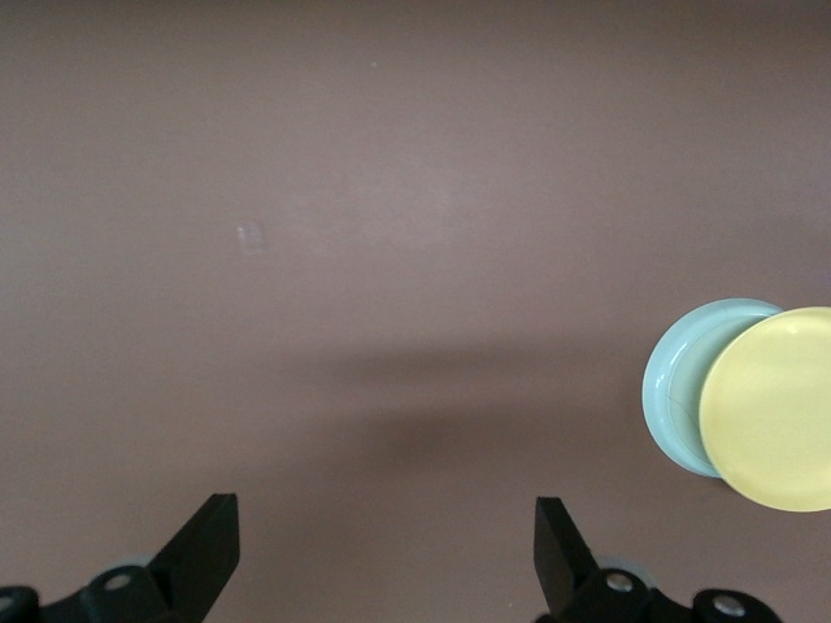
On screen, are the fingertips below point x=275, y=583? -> No.
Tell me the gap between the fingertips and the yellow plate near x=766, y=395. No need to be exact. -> Around 38 cm.
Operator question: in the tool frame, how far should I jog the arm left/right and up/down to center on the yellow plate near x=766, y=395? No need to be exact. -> 29 cm to the right; 2 cm down.
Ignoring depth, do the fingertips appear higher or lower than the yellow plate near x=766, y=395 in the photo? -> Lower.
